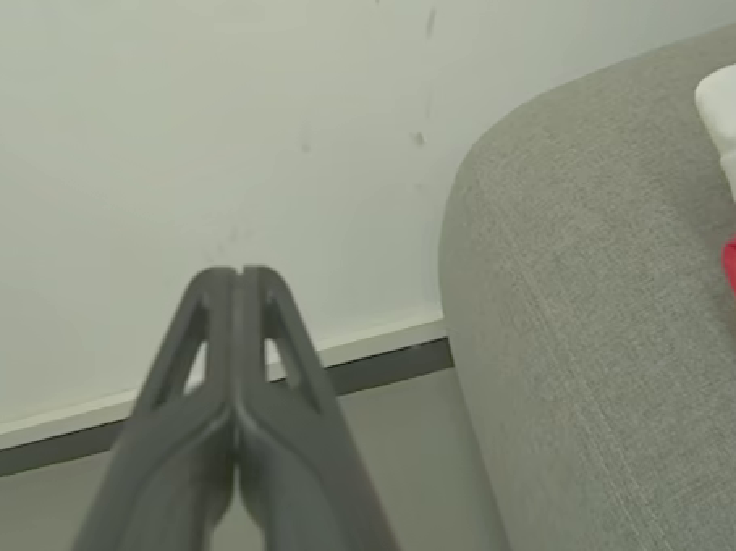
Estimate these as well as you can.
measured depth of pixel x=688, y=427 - 0.281 metres
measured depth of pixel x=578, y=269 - 0.362 metres
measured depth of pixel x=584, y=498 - 0.304 metres
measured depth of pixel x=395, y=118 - 0.641 metres
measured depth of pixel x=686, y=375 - 0.294 metres
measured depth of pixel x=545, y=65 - 0.626 metres
